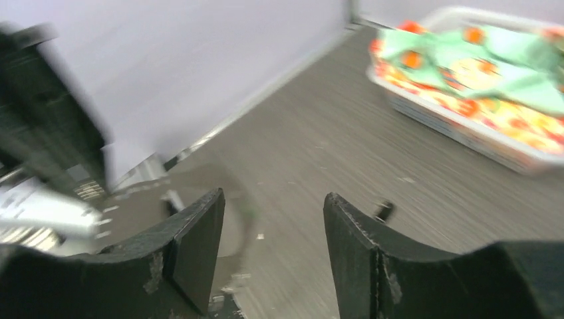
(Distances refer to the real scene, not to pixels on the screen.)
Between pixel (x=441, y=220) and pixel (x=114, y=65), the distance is seventy-one centimetres.
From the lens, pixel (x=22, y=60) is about seventeen centimetres away.
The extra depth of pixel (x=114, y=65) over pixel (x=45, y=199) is eighteen centimetres.
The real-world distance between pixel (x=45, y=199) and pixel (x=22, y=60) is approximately thirty-five centimetres.
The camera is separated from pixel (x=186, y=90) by seventy-four centimetres.
